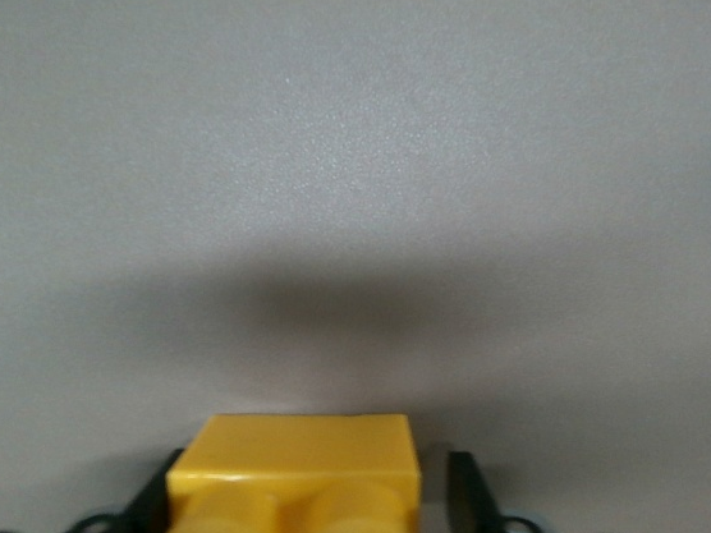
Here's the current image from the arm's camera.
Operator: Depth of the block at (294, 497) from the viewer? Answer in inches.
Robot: 4.6
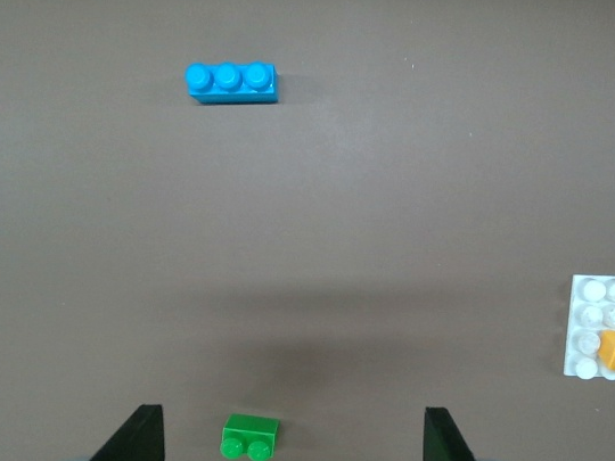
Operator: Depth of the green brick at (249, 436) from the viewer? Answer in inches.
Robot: 20.1
